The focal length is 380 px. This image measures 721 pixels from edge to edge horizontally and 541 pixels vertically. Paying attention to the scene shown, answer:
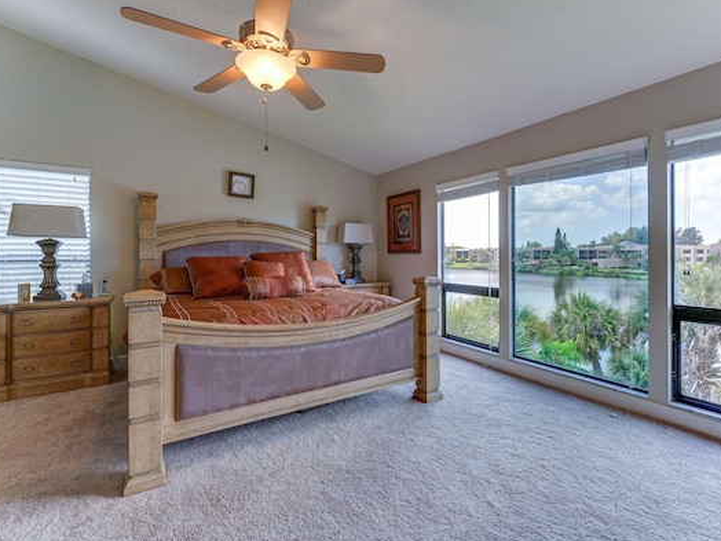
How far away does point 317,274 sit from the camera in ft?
14.3

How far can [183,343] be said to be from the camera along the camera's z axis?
210cm

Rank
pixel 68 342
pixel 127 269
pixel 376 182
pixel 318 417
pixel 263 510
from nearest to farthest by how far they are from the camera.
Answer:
pixel 263 510 → pixel 318 417 → pixel 68 342 → pixel 127 269 → pixel 376 182

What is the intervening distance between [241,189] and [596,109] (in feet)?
12.0

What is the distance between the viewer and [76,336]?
3357 millimetres

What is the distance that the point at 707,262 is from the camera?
238cm

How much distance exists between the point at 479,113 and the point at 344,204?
235 centimetres

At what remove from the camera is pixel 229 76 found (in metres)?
2.49

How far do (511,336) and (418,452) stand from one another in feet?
6.13

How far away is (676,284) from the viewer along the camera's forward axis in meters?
2.52

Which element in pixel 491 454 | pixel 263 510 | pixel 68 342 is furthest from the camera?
pixel 68 342

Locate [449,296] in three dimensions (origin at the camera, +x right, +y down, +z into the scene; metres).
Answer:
(1.09, 0.32, 4.51)

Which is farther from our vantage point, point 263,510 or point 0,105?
point 0,105

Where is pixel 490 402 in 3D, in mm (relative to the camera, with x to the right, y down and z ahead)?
(1030, 1041, 2905)

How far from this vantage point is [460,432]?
2414 mm

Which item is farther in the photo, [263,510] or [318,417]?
[318,417]

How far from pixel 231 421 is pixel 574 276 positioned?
2890 millimetres

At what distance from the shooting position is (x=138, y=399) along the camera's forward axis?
6.26 ft

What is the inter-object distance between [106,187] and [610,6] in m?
4.38

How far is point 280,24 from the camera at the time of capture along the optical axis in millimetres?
1870

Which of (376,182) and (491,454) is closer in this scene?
(491,454)

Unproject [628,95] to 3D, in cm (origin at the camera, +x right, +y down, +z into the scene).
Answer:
(198, -129, 267)

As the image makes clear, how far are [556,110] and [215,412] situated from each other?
339 cm
